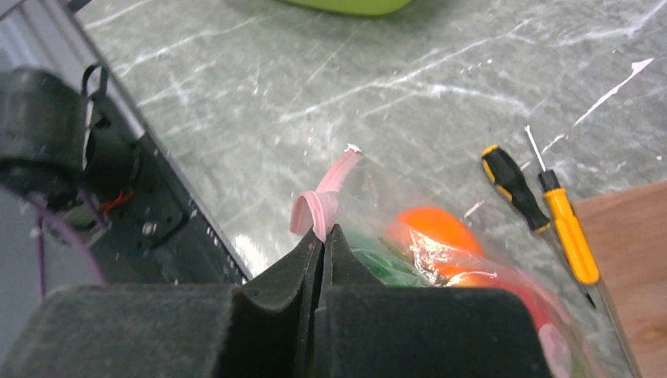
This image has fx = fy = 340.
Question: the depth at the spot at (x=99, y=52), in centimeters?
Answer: 42.1 centimeters

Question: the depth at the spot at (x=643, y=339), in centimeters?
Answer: 26.6 centimeters

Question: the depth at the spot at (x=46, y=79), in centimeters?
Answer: 26.0 centimeters

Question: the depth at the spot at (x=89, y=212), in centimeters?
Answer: 35.5 centimeters

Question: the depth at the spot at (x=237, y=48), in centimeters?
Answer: 39.2 centimeters

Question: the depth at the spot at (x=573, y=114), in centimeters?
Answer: 32.2 centimeters

